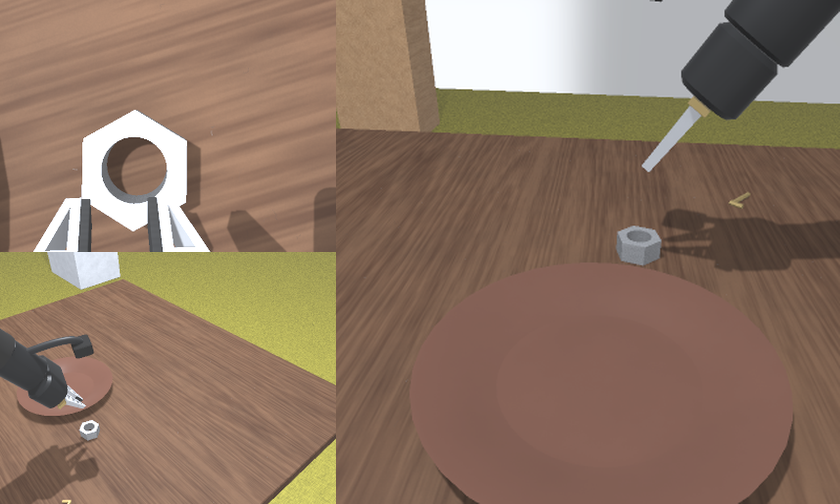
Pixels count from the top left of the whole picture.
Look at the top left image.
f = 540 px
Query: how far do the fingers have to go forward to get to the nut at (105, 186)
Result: 5.9 cm more.
